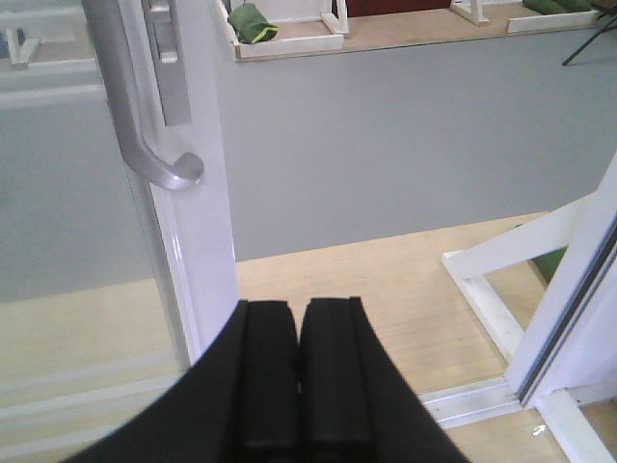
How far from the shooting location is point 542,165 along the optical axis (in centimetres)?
184.8

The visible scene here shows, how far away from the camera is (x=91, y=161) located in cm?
48.3

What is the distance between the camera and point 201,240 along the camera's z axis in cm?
54.6

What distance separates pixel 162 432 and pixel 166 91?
393 millimetres

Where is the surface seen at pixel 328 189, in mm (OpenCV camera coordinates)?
(117, -82, 1729)

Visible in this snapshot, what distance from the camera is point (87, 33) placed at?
1.280ft

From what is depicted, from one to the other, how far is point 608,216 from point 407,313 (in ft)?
2.02

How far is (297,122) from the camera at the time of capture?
210.9 cm

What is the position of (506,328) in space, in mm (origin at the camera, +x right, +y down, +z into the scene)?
(522, 288, 1190)

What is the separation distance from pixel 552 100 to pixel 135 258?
7.440 ft

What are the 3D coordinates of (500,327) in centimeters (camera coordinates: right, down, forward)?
(50.8, 28.5, 118.9)

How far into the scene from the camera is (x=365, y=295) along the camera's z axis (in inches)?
51.59

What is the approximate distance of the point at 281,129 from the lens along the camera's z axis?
2.06 m

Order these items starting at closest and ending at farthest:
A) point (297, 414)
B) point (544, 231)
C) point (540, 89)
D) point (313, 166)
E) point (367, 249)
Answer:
point (297, 414) < point (544, 231) < point (367, 249) < point (313, 166) < point (540, 89)

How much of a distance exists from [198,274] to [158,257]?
0.05 m

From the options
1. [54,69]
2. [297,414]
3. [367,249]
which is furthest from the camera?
[367,249]

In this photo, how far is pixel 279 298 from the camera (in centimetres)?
130.5

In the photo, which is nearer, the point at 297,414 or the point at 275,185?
the point at 297,414

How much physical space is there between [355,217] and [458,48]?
1.68 meters

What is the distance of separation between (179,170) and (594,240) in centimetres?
67.8

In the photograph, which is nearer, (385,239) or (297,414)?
(297,414)

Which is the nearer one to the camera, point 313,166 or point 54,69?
point 54,69

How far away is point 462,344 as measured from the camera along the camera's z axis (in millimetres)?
1185
